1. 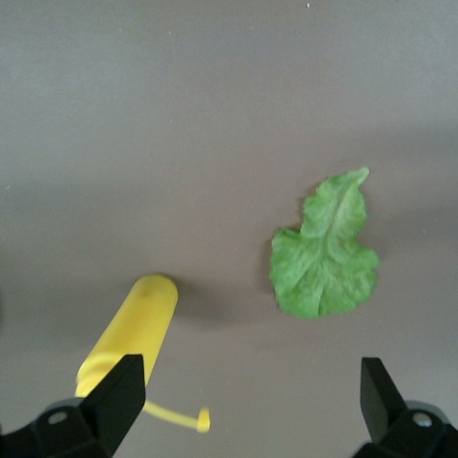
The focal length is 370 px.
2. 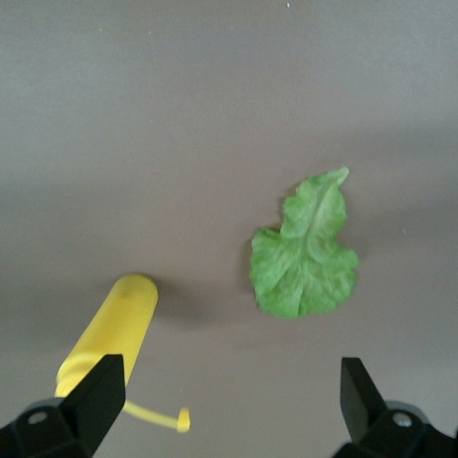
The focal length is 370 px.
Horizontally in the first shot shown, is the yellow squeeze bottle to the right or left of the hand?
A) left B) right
A) left
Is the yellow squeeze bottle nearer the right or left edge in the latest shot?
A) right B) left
B) left
